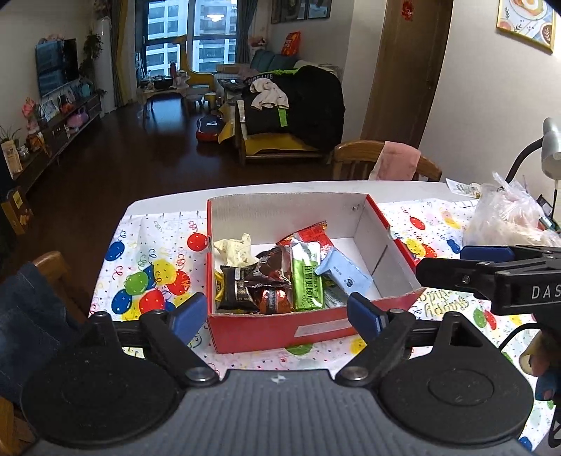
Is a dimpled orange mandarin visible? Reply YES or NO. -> NO.
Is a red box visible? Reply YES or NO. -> YES.
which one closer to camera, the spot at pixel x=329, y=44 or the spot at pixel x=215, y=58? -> The spot at pixel x=329, y=44.
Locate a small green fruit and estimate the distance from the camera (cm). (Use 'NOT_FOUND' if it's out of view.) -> NOT_FOUND
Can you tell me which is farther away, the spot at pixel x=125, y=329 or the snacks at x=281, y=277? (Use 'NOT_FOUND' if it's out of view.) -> The snacks at x=281, y=277.
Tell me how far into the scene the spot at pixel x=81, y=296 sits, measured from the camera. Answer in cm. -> Approximately 48.7 centimeters.
